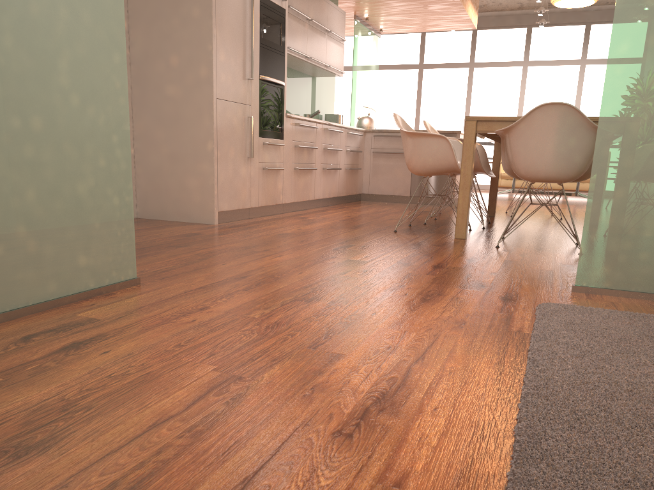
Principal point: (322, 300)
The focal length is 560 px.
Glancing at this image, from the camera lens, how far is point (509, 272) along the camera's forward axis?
8.93 ft

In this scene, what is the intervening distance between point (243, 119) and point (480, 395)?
12.1 feet

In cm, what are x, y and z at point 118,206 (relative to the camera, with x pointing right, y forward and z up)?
(-75, 206, 34)

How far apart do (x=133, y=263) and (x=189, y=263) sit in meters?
0.50

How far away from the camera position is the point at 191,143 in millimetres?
4149

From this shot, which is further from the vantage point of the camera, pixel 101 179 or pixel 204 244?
pixel 204 244

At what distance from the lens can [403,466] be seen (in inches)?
37.4

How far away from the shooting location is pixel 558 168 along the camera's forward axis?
11.0 feet

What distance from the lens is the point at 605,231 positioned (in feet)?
7.41

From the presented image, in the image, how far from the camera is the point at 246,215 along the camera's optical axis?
4.67 metres

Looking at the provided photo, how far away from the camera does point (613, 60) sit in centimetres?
213

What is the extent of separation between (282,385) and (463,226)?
289cm

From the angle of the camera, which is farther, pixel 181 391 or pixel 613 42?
pixel 613 42

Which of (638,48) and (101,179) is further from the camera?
(638,48)

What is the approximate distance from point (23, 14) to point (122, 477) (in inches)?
55.9

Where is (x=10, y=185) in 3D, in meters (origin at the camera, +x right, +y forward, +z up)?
(-0.91, 1.64, 0.33)

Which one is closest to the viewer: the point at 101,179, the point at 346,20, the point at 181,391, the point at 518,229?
the point at 181,391

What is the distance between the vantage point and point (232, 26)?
4111 millimetres

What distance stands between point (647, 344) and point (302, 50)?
17.3 feet

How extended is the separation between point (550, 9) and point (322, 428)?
1183cm

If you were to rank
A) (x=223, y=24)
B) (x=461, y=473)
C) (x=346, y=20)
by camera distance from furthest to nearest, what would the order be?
(x=346, y=20), (x=223, y=24), (x=461, y=473)

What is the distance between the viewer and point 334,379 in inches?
51.8

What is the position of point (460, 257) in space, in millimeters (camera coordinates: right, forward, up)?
(764, 3122, 234)
